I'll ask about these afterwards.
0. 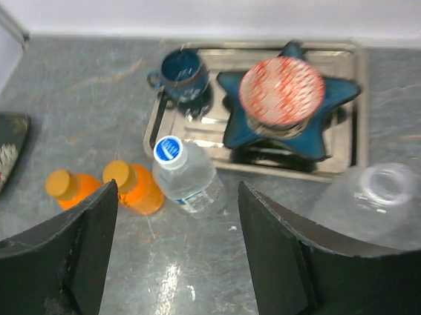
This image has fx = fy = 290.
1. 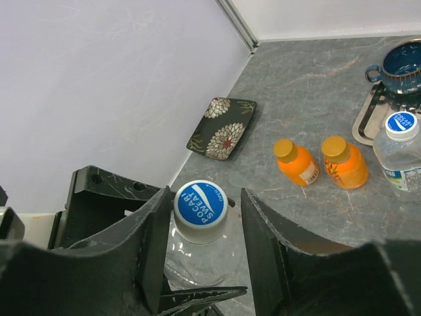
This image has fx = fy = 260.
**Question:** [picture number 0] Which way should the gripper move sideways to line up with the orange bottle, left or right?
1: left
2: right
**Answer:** 1

